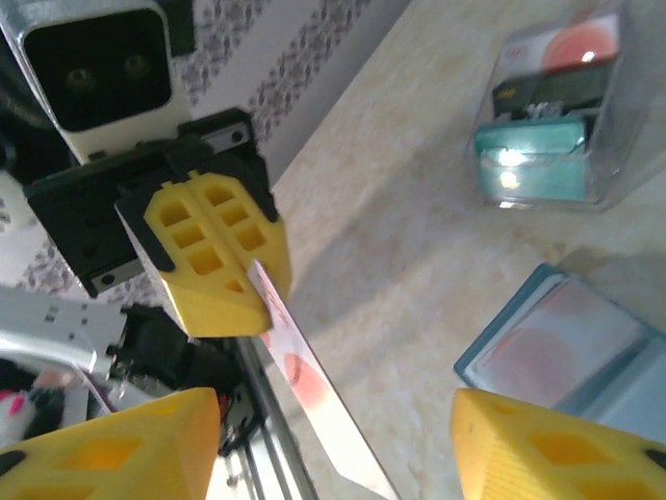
how far is the card holder at x=635, y=386 off the gripper centerline, left or right (cm)?

Roughly 16.5 cm to the right.

Is the gripper going to be short of the card holder at x=635, y=386 even after moving 8 cm in the direction it points?

yes

